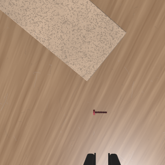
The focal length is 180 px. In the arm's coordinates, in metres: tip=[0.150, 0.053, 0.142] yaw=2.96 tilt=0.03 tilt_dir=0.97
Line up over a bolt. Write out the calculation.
Bolt: at (98, 112)
Spot straight below the gripper: (102, 122)
Offset right in the picture ≈ -0.006 m
Offset up in the picture ≈ 0.016 m
Picture right, in the arm's axes = (cos(yaw), sin(yaw)) = (cos(2.96), sin(2.96)) = (-0.984, 0.181)
Picture up, in the arm's axes = (-sin(yaw), cos(yaw)) = (-0.181, -0.984)
Move = offset right * picture right + offset up * picture up = -0.006 * (-0.984, 0.181) + 0.016 * (-0.181, -0.984) = (0.003, -0.017) m
Goal = tip + move = (0.150, 0.053) + (0.003, -0.017) = (0.153, 0.036) m
Length of the move = sqrt(0.003^2 + (-0.017)^2) = 0.017 m
Lined up to begin with (within 0.02 m)? 0.017 < 0.02, so yes
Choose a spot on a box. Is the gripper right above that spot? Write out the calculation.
Box: at (67, 29)
Spot straight below the gripper: (102, 122)
Offset right in the picture ≈ -0.038 m
Offset up in the picture ≈ 0.114 m
Picture right, in the arm's axes = (cos(yaw), sin(yaw)) = (cos(2.96), sin(2.96)) = (-0.984, 0.181)
Picture up, in the arm's axes = (-sin(yaw), cos(yaw)) = (-0.181, -0.984)
Move = offset right * picture right + offset up * picture up = -0.038 * (-0.984, 0.181) + 0.114 * (-0.181, -0.984) = (0.017, -0.119) m
Goal = tip + move = (0.150, 0.053) + (0.017, -0.119) = (0.167, -0.066) m
Length of the move = sqrt(0.017^2 + (-0.119)^2) = 0.120 m
Lined up (within 0.02 m)? 0.120 >= 0.02, so no
